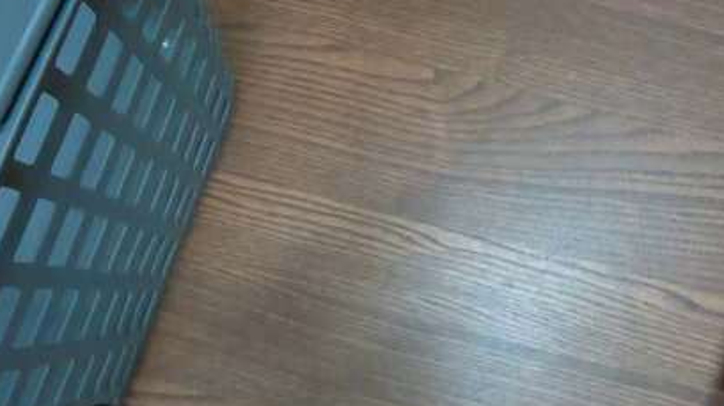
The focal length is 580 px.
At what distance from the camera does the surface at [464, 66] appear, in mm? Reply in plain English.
The surface at [464, 66] has a depth from the camera of 463mm.
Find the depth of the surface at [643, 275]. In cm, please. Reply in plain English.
Measured from the camera, the surface at [643, 275] is 41.8cm away.
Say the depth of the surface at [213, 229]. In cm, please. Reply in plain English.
The z-distance from the camera to the surface at [213, 229] is 45.5cm.
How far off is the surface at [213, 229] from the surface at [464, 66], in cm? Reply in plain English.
The real-world distance between the surface at [464, 66] and the surface at [213, 229] is approximately 23.4cm.
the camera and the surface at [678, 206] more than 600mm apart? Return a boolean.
False
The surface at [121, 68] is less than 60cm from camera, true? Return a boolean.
True
